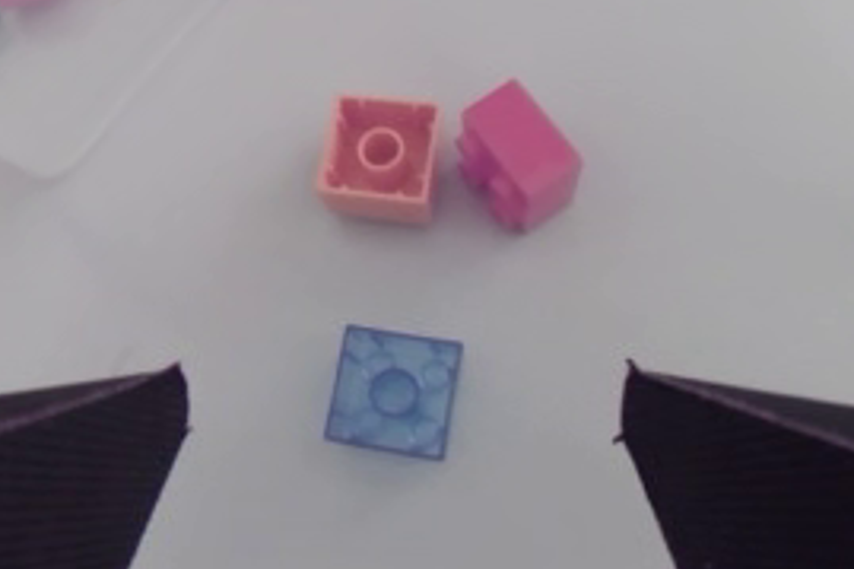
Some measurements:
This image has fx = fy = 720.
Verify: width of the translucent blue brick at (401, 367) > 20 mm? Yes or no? yes
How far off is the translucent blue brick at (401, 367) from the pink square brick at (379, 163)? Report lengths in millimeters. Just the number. 61
